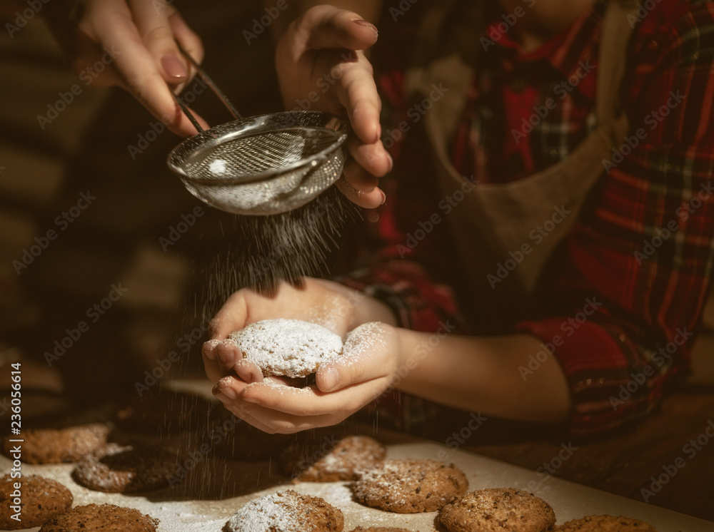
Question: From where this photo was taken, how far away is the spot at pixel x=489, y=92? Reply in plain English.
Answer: Measured from the camera, the spot at pixel x=489, y=92 is 63.0 cm away.

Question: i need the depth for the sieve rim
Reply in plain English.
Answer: The image puts the sieve rim at a depth of 48.8 cm.

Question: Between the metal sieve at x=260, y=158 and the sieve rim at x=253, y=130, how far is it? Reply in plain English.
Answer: Measured in 3D, the distance from the sieve rim at x=253, y=130 to the metal sieve at x=260, y=158 is 2.4 cm.

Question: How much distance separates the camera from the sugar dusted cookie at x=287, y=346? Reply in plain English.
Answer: Looking through the camera, the sugar dusted cookie at x=287, y=346 is about 48.0 cm away.

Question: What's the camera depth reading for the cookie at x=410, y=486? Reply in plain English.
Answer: From the lens, the cookie at x=410, y=486 is about 48.8 cm away.

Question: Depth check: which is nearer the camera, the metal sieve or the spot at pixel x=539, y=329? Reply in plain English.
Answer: Of the metal sieve and the spot at pixel x=539, y=329, the one in front from the camera's view is the metal sieve.

